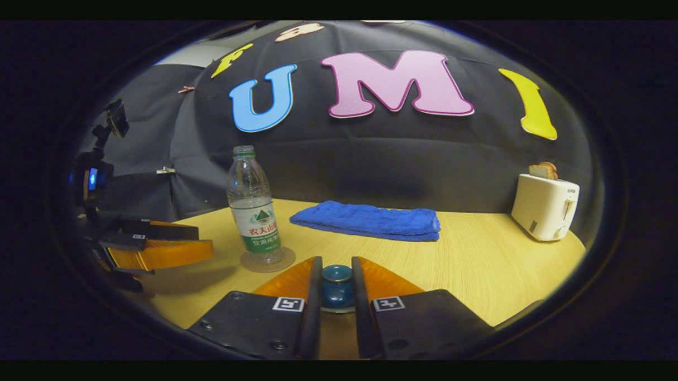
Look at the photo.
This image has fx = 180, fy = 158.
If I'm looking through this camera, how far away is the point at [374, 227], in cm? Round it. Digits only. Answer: 38
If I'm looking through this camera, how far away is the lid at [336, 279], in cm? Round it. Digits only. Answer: 11
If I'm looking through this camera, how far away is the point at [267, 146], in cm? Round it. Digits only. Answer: 61
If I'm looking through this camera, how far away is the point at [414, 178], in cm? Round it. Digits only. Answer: 47
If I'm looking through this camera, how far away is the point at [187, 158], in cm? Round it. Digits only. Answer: 71
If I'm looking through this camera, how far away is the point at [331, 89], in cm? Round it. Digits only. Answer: 47
